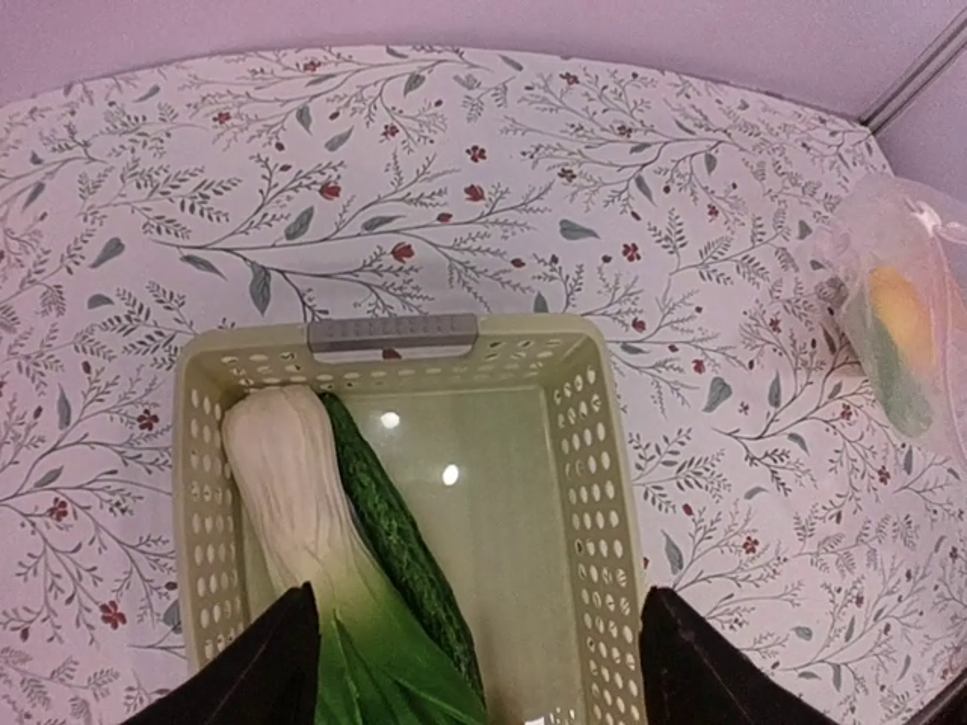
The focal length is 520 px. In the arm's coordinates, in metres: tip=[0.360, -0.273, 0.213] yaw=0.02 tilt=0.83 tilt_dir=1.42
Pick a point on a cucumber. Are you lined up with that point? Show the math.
Cucumber: at (390, 529)
Going straight down, the gripper lands at: (419, 572)
Error right in the image ≈ -0.016 m
Error up in the image ≈ 0.023 m
Image right, in the arm's axes = (cos(yaw), sin(yaw)) = (cos(0.02), sin(0.02)) = (1.000, 0.020)
Image up, in the arm's axes = (-sin(yaw), cos(yaw)) = (-0.020, 1.000)
Move = error right · image right + error up · image up = -0.016 · (1.000, 0.020) + 0.023 · (-0.020, 1.000) = (-0.016, 0.023) m
New position = tip + move = (0.360, -0.273) + (-0.016, 0.023) = (0.344, -0.250) m
Length of the move = √((-0.016)² + 0.023²) = 0.028 m
Lined up (within 0.02 m)? 0.028 ≥ 0.02, so no
